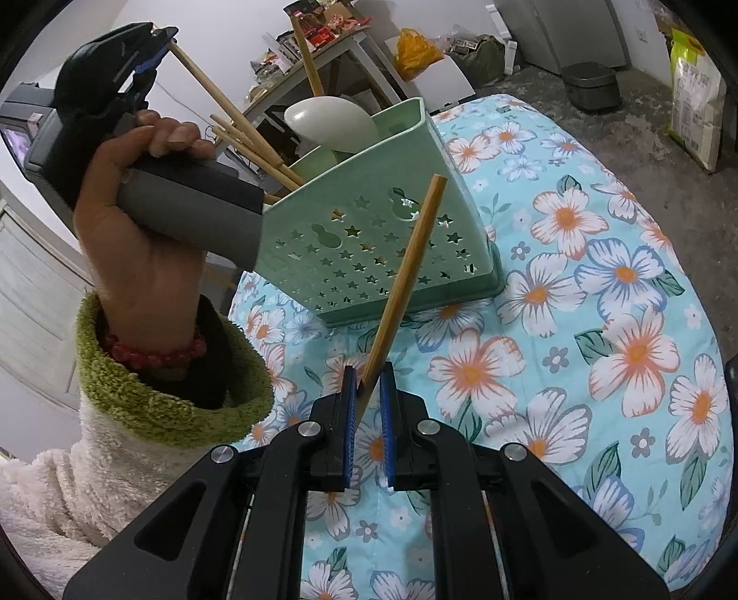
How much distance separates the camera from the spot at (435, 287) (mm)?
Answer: Around 216 mm.
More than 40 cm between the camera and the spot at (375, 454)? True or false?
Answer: False.
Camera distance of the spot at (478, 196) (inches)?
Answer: Around 9.5 in.
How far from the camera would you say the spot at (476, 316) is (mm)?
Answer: Around 201 mm.
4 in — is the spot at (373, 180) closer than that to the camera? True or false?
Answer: False.
